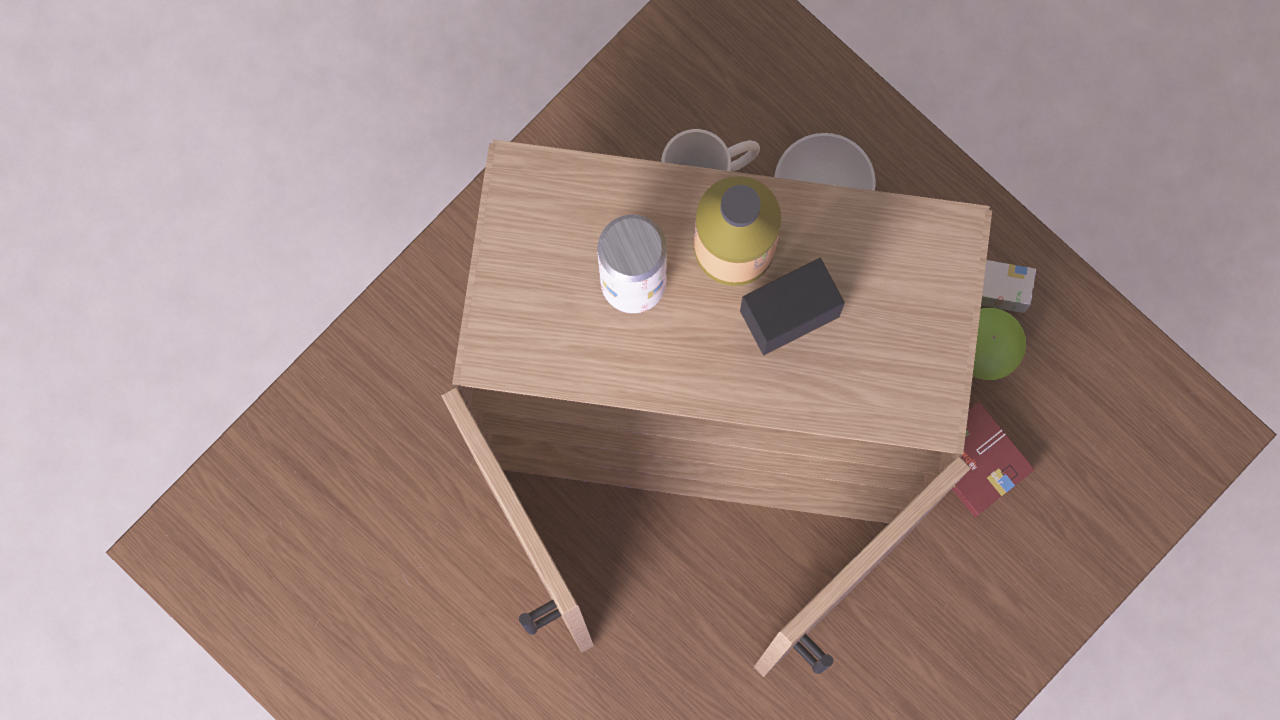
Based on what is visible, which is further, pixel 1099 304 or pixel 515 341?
pixel 1099 304

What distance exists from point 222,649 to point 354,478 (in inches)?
8.48

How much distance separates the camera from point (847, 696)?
2.588 metres

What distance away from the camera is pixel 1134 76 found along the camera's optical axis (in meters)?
3.657

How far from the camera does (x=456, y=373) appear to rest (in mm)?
2094

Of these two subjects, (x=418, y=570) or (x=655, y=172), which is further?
(x=418, y=570)

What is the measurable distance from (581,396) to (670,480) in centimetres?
54.3

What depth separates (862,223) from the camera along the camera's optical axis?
2.114m

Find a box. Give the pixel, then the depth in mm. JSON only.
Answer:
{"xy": [988, 462], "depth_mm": 2599}

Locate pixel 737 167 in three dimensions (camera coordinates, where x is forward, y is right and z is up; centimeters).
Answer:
(264.9, 10.0, 19.7)

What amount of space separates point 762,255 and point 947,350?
0.187 m

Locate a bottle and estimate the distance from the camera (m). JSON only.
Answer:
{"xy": [736, 230], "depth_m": 1.981}

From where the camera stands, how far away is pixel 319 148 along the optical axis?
3.646 meters

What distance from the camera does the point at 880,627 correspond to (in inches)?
102.34

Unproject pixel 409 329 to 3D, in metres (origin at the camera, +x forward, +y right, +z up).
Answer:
(2.653, -0.236, 0.031)

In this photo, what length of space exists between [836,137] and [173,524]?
779 mm

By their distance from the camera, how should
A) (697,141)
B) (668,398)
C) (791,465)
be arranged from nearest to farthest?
1. (668,398)
2. (791,465)
3. (697,141)

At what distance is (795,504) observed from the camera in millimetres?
2615

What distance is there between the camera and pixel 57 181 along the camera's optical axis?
364.0cm
